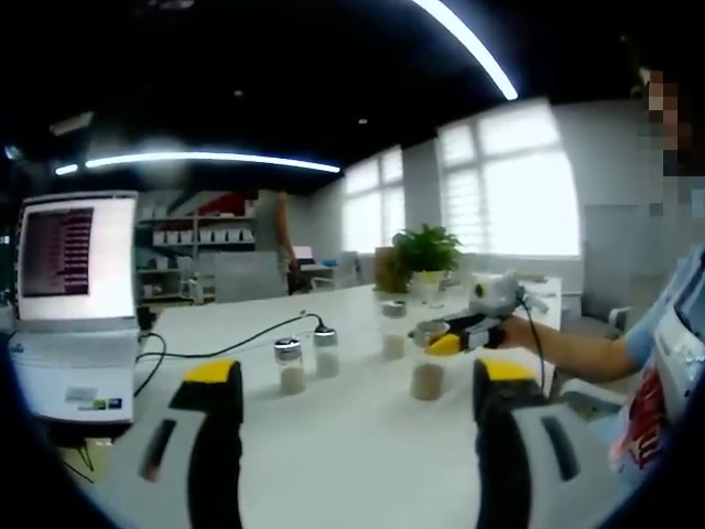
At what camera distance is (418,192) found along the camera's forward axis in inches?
120.93

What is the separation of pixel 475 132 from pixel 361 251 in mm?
2787

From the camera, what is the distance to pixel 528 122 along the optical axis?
1670 mm

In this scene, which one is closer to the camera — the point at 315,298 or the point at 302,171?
the point at 315,298

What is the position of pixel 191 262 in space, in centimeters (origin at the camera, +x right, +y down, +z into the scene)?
(-253.1, 2.4, 279.9)

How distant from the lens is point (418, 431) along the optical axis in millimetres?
242

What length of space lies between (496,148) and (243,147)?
3841 millimetres

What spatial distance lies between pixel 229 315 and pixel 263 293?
678mm

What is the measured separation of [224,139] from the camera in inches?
112.81

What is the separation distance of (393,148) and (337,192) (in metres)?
1.731

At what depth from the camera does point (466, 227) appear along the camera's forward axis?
2539 millimetres

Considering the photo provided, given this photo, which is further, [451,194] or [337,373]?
[451,194]

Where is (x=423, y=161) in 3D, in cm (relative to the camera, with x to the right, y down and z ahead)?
(91.4, -140.5, 293.4)

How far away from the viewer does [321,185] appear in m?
5.281

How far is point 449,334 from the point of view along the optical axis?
303 mm

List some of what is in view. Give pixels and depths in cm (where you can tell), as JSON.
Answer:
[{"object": "potted plant", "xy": [425, 256], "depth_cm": 109.6}, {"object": "laptop", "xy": [75, 287]}, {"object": "white table", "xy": [353, 452], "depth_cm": 21.0}]

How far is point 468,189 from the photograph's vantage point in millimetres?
2461

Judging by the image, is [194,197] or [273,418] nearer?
[273,418]
